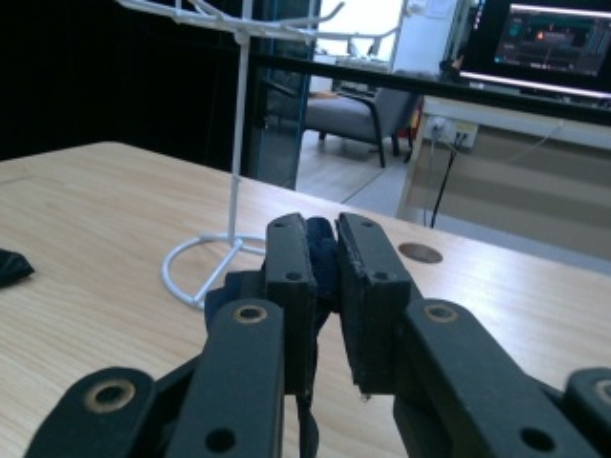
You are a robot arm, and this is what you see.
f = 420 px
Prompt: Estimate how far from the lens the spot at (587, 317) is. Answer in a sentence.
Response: The camera sees the spot at (587, 317) at a depth of 39.4 cm.

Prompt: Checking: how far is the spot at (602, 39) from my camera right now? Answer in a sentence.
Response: The spot at (602, 39) is at a depth of 149.6 cm.

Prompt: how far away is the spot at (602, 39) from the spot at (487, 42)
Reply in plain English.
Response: Straight-line distance, the spot at (487, 42) to the spot at (602, 39): 36.7 cm.

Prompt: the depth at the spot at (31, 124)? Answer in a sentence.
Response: In this image, the depth of the spot at (31, 124) is roughly 119.5 cm.

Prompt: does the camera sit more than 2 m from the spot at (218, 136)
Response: no

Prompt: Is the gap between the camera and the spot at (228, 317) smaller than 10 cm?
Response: yes

